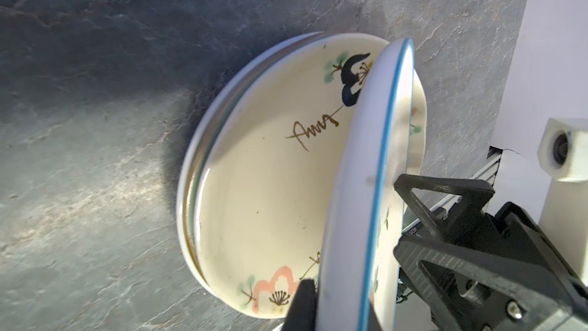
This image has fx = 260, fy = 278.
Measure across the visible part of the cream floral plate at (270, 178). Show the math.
Actual span ≈ 15.3 cm
Opposite edges: (223, 302), (307, 33)
Span in pixels = √((307 - 223)² + (302 - 33)²) = 282 px
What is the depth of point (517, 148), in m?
0.496
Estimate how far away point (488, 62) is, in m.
0.371
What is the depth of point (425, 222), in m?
0.233
